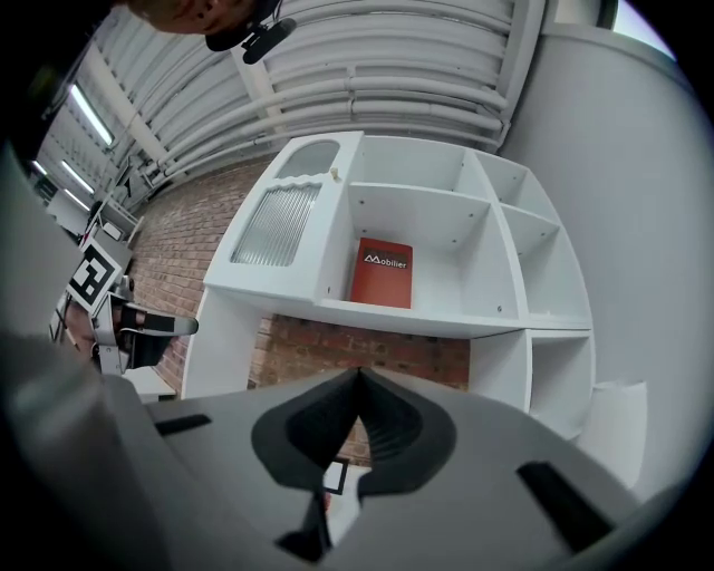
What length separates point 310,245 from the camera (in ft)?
1.043

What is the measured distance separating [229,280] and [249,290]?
0.069m

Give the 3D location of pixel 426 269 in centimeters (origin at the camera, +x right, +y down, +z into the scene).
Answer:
(23.1, -5.7, 56.9)

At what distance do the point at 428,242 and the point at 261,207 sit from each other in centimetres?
54.2

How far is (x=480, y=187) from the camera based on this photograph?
41.3cm

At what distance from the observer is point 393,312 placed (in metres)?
0.280

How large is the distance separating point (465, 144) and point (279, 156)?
1.376 meters

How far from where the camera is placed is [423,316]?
0.897 ft

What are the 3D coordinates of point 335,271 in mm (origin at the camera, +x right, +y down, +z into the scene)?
(-59, -32, 383)

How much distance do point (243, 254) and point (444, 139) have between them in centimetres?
153.0

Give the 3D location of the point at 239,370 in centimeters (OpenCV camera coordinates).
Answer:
(-38.4, 26.9, 43.1)

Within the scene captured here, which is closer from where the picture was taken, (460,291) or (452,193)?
(452,193)

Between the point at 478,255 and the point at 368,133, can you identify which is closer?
the point at 478,255

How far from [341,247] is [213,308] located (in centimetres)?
36.3

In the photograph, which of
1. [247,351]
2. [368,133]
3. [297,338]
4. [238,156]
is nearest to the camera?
[247,351]

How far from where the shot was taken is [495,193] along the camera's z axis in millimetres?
583

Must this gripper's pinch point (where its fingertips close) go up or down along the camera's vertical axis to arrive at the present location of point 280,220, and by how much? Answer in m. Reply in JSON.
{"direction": "up", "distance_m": 0.210}

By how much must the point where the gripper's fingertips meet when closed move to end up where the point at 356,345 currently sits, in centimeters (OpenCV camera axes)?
(-0.8, 15.1, 45.1)

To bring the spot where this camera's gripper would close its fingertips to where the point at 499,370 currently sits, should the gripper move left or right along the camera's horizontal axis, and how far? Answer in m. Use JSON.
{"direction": "right", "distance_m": 0.322}

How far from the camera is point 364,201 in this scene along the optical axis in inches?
17.57

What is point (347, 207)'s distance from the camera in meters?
0.439

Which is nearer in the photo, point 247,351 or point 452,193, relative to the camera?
point 452,193

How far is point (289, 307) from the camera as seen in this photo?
0.364m

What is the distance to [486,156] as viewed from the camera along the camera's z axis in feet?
1.514

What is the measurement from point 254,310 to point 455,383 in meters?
0.716

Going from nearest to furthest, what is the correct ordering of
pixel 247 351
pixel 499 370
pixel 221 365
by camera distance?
pixel 499 370
pixel 221 365
pixel 247 351

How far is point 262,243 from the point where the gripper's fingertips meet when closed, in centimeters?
35.5
